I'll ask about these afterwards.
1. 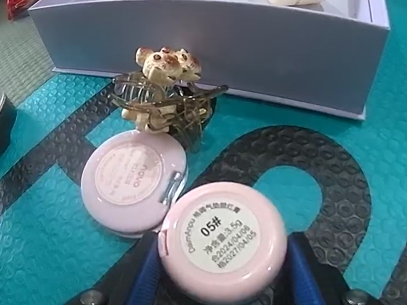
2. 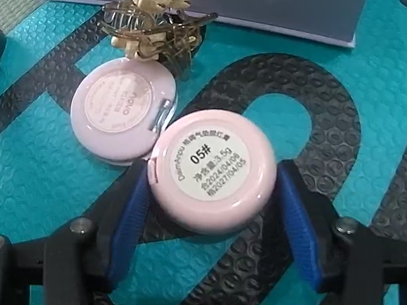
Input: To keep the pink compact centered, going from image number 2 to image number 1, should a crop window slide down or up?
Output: down
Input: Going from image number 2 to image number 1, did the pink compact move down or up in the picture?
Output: down
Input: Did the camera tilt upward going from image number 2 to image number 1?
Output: yes
